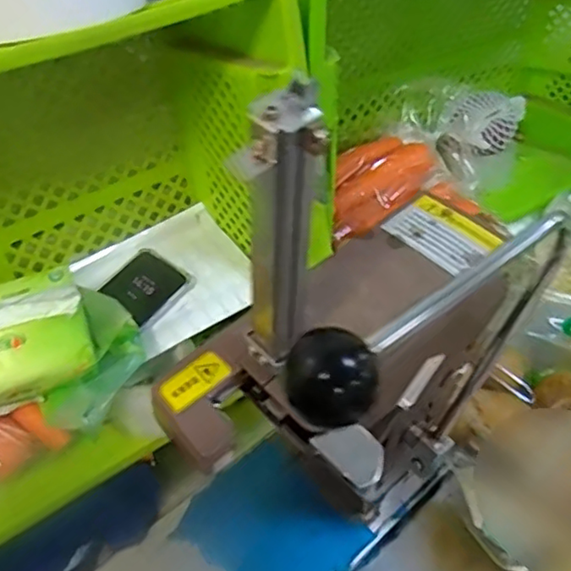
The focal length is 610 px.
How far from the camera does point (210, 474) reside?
2.058 ft

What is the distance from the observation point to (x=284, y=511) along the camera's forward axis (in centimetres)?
60.9

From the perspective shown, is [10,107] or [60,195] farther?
[60,195]

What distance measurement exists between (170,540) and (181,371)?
0.870 ft

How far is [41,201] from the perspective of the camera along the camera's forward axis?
1.970 feet

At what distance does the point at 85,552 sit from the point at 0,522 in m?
0.084

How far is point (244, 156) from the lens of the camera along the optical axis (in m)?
0.261

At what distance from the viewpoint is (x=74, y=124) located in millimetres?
597

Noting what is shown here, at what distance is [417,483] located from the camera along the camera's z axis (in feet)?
2.114

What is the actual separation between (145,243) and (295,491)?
29.9 cm

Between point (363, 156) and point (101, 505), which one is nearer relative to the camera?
point (101, 505)

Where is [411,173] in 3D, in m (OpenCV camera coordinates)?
(0.163, -0.150, 0.809)

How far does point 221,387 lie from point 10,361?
222 mm

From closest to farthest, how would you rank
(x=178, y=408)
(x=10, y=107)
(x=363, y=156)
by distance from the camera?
1. (x=178, y=408)
2. (x=10, y=107)
3. (x=363, y=156)

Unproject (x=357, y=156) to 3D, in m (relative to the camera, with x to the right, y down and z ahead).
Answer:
(0.093, -0.171, 0.800)

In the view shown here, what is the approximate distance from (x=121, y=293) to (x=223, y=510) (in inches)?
9.39

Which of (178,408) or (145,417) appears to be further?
(145,417)

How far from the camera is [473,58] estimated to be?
90.5 centimetres

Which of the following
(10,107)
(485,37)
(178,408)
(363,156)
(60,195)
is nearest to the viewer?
(178,408)

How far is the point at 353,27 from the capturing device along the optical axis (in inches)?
28.93

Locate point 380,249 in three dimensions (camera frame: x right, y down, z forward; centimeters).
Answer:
(6.7, -2.8, 45.2)

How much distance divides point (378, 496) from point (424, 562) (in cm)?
7.1

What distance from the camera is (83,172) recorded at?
0.619 metres
